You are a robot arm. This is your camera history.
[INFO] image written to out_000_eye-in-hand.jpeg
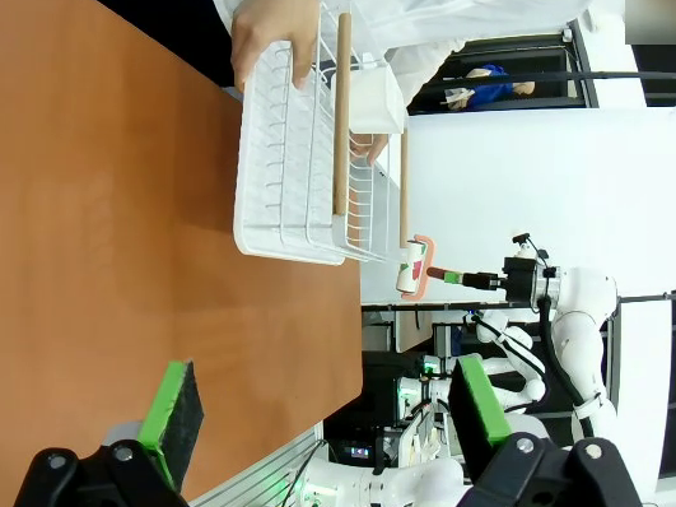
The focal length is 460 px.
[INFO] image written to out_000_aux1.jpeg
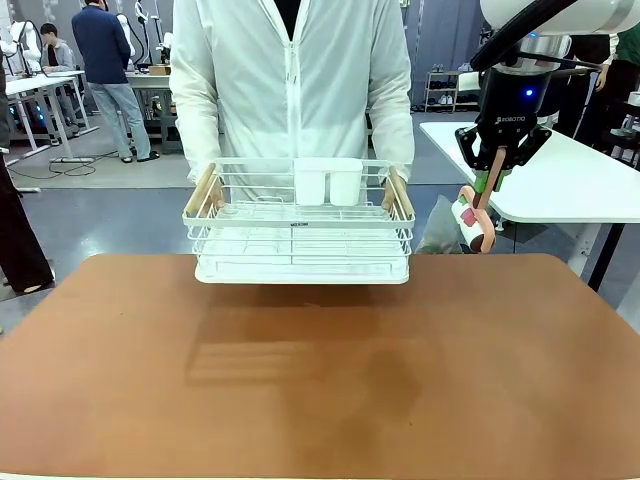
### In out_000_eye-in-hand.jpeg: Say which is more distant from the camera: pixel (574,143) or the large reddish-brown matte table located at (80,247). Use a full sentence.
Between pixel (574,143) and the large reddish-brown matte table located at (80,247), the one lying at greater depth is pixel (574,143).

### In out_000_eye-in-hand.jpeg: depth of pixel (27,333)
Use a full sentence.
Measured from the camera, pixel (27,333) is 33.2 cm away.

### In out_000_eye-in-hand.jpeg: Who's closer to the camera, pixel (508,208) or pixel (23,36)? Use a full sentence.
Of pixel (508,208) and pixel (23,36), the lower depth value goes to pixel (23,36).

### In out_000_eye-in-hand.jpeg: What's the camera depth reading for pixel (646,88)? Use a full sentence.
Pixel (646,88) is at a depth of 258.9 cm.

